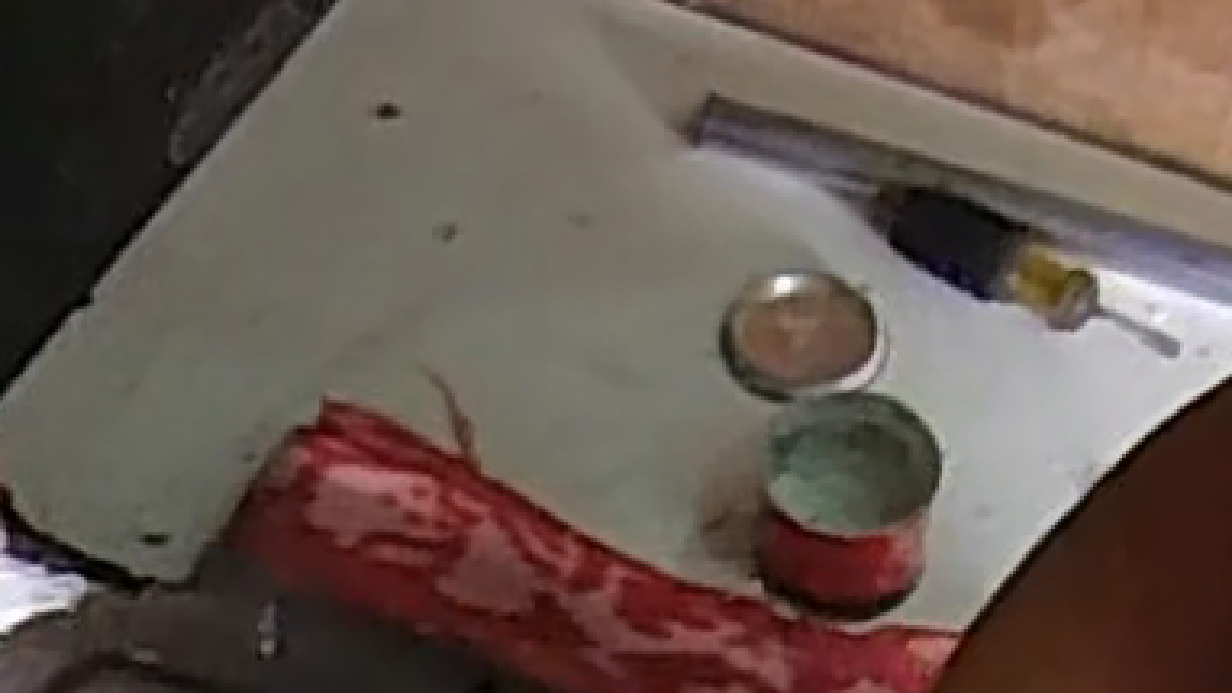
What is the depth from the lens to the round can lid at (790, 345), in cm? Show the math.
Edge pixels: (717, 337), (884, 337)
Physical size across the view: about 7.4 cm
Size in the image = 884 - 717 = 167 px
Focal length: about 2230 px
Depth = focal length * physical size / size in the image = 2230 * 7.4 / 167 = 98.8 cm
